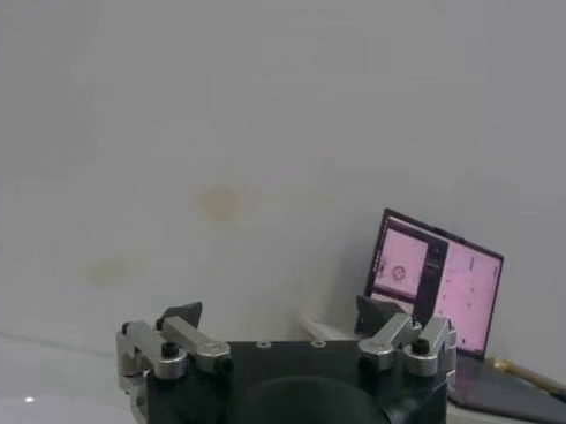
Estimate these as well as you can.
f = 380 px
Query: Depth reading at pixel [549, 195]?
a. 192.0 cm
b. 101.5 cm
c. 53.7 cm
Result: b
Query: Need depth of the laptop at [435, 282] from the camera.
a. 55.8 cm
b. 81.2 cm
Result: b
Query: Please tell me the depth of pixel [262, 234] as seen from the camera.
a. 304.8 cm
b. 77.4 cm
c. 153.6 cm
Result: b
